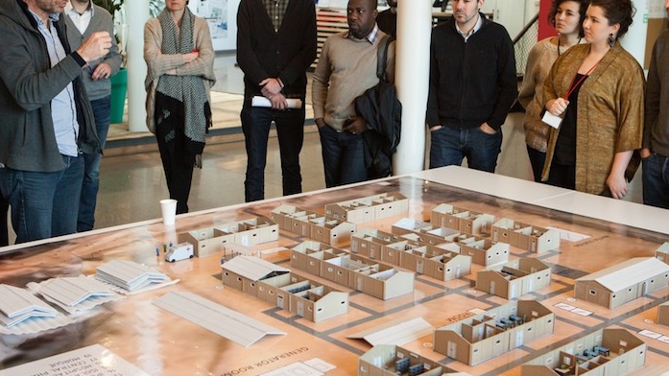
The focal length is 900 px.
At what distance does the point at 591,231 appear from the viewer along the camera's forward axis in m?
3.19

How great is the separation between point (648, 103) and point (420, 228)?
1.46 metres

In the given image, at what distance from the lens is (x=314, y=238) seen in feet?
9.97

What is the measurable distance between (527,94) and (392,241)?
224 cm

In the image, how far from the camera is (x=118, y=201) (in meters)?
6.60

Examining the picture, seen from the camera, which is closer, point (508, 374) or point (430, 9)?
point (508, 374)

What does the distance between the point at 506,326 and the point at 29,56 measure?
6.73 feet

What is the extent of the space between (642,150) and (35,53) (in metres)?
2.53

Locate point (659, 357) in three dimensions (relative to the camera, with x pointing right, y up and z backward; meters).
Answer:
(0.78, -0.41, -2.15)

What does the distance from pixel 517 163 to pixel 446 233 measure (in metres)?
5.39

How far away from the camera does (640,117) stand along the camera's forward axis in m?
3.82

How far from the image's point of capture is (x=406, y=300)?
2.50 metres

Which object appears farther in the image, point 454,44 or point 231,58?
point 231,58

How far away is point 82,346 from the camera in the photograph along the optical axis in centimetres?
217

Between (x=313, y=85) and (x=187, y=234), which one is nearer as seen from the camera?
(x=187, y=234)

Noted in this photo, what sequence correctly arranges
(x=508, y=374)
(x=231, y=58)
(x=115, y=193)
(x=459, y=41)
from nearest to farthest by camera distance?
(x=508, y=374) < (x=459, y=41) < (x=115, y=193) < (x=231, y=58)

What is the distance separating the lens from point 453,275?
268cm

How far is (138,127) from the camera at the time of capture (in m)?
8.80

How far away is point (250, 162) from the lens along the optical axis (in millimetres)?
5149

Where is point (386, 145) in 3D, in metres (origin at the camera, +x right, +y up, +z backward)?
(0.26, 0.21, -4.46)

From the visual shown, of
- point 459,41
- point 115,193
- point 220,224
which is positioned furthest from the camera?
point 115,193

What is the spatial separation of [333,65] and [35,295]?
2438 mm

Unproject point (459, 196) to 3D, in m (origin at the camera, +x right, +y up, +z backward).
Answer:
(0.51, -0.03, -3.66)
